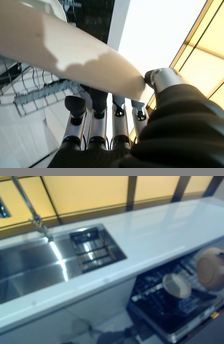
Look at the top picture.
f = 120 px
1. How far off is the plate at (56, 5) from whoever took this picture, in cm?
Approximately 30.8 centimetres.
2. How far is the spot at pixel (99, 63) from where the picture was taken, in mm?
Approximately 77 millimetres.
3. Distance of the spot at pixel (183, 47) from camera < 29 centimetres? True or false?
False.
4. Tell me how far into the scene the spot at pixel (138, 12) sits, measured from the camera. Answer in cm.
Approximately 25.2 centimetres.
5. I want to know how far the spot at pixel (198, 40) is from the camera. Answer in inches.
Approximately 24.9 inches.
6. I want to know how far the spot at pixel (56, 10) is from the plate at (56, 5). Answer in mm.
Approximately 12 millimetres.
